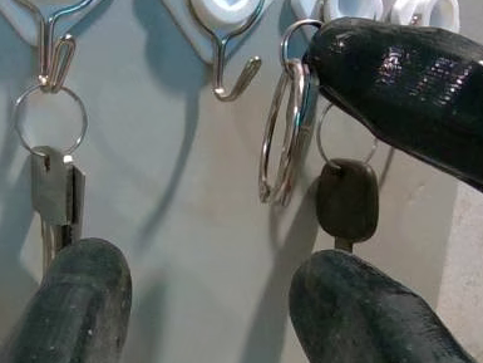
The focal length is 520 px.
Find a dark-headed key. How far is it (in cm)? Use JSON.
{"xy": [348, 195], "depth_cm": 20.4}
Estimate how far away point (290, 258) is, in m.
0.22
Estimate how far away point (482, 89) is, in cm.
12.4
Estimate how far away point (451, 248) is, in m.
0.30
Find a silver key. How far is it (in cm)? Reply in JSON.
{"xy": [58, 181], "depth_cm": 13.5}
